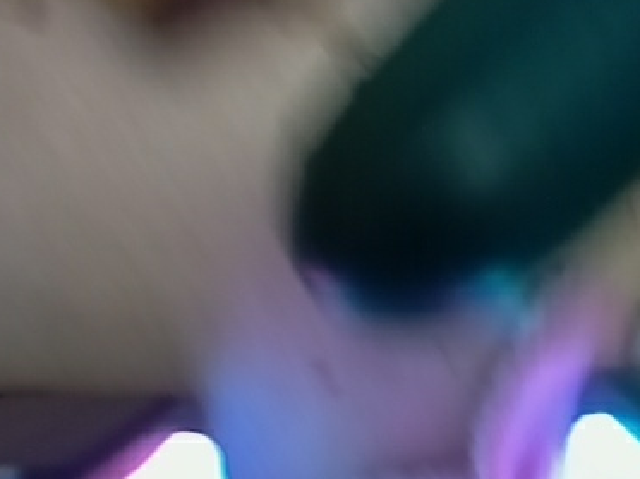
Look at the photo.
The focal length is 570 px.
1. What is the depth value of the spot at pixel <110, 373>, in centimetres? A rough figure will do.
around 6 cm
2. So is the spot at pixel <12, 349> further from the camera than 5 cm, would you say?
yes
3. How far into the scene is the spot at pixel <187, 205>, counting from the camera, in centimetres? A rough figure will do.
around 6 cm
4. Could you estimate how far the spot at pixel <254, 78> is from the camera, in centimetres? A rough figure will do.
around 6 cm
